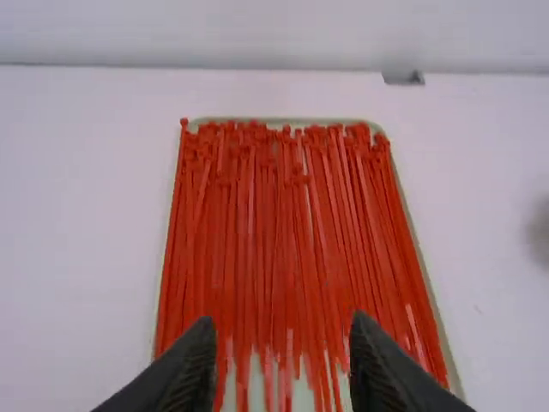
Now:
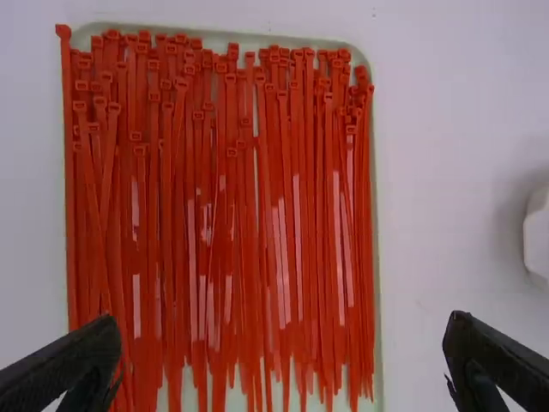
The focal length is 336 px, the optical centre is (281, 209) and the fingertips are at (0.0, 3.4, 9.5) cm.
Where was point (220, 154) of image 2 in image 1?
[280, 186]
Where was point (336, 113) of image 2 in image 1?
[364, 159]
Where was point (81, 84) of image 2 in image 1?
[190, 146]
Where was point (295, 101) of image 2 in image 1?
[333, 153]
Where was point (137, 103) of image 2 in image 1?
[223, 158]
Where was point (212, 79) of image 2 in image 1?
[273, 144]
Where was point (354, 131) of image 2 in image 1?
[380, 166]
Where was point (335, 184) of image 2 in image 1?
[372, 205]
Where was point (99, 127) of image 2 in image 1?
[198, 168]
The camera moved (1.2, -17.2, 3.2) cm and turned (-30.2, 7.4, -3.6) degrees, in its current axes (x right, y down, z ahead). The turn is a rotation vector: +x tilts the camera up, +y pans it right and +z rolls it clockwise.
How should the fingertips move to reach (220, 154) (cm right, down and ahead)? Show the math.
Same point in image 1: (280, 186)
Lens distortion: small
With the camera's turn undone = (280, 186) rotated by (30.2, -7.4, 3.6) degrees = (239, -22)
Disparity in y = -22 - 154 = -176 px
Pixels from centre = -22 - 209 = -231 px
Depth = (focal length * move down - pixels from centre * move ahead) / disparity = (336 * (-17.2) - (-231) * 3.2) / (-176) = (-5779.2 - (-739.2)) / (-176) = -5040 / (-176) = 28.6 cm
Right of the camera = (x - centre x) * depth / focal length = (220 - 281) * 28.6 / 336 = -5.2 cm
Down from the camera = (y - centre y) * depth / focal length = (154 - 209) * 28.6 / 336 = -4.7 cm
Offset = (right, down, depth) - fingertips = (-5.2, -4.7, 28.6) - (0.0, 3.4, 9.5) = (-5.2, -8.1, 19.1) cm
Between the fingers? no
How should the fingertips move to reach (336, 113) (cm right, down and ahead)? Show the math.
Same point in image 1: (364, 159)
Lens distortion: small
With the camera's turn undone = (364, 159) rotated by (30.2, -7.4, 3.6) degrees = (343, -49)
Disparity in y = -49 - 113 = -162 px
Pixels from centre = -49 - 209 = -258 px
Depth = (focal length * move down - pixels from centre * move ahead) / disparity = (336 * (-17.2) - (-258) * 3.2) / (-162) = (-5779.2 - (-825.6)) / (-162) = -4953.6 / (-162) = 30.6 cm
Right of the camera = (x - centre x) * depth / focal length = (336 - 281) * 30.6 / 336 = 5.0 cm
Down from the camera = (y - centre y) * depth / focal length = (113 - 209) * 30.6 / 336 = -8.7 cm
Offset = (right, down, depth) - fingertips = (5.0, -8.7, 30.6) - (0.0, 3.4, 9.5) = (5.0, -12.1, 21.1) cm
Between the fingers? no
